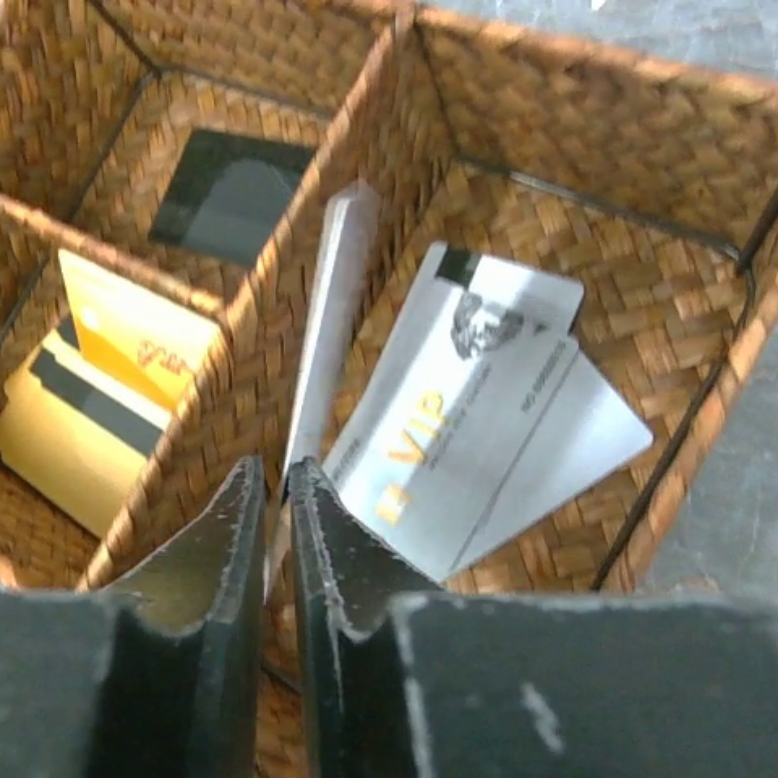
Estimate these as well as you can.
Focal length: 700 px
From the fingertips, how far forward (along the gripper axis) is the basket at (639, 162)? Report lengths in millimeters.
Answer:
94 mm
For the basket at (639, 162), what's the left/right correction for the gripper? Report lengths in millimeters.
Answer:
right 102 mm
